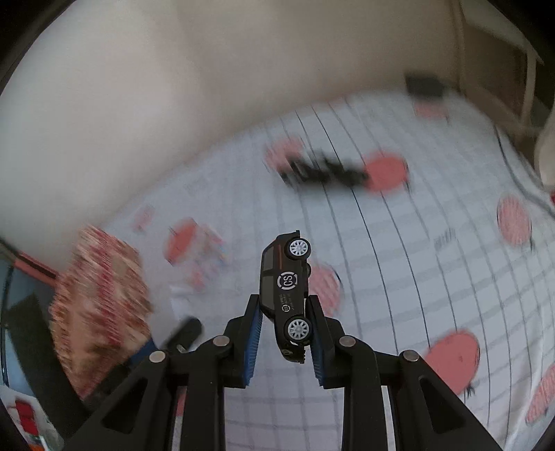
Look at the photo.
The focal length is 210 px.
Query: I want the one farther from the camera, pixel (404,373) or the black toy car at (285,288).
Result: black toy car at (285,288)
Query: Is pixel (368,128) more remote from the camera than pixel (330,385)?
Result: yes
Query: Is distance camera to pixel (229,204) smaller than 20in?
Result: yes
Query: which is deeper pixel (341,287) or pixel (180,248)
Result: pixel (180,248)
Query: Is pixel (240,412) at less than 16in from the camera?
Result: yes
